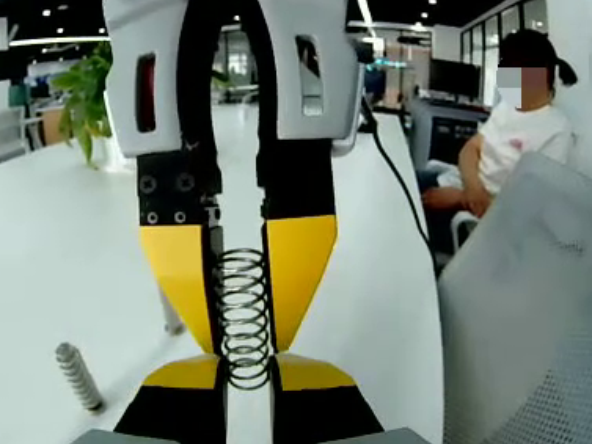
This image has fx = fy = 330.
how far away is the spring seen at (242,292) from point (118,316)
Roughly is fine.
Roughly 21 centimeters.

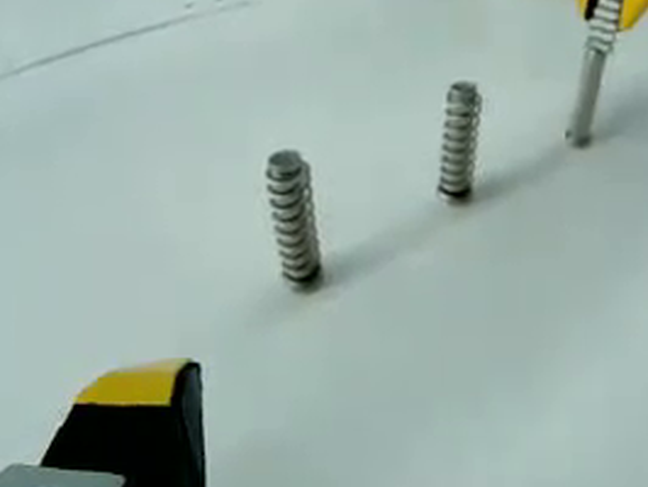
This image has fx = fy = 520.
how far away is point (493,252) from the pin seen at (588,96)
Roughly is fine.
Roughly 11 centimeters.

